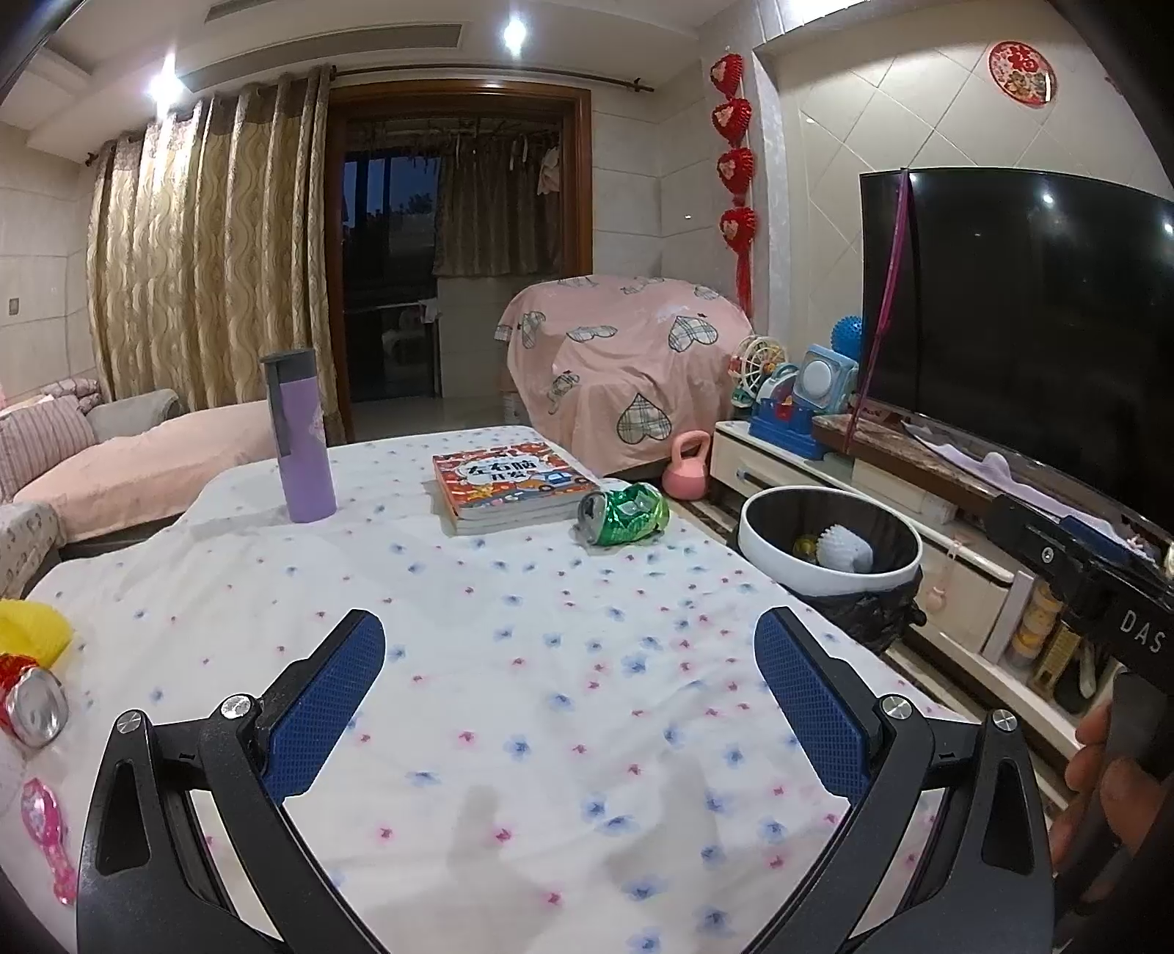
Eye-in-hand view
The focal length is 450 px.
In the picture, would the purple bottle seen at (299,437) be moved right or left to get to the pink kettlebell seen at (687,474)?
Right
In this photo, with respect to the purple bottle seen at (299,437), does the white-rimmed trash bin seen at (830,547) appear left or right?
Right
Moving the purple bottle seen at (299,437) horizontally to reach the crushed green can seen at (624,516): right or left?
Right
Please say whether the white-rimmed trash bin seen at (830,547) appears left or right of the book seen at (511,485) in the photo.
Right
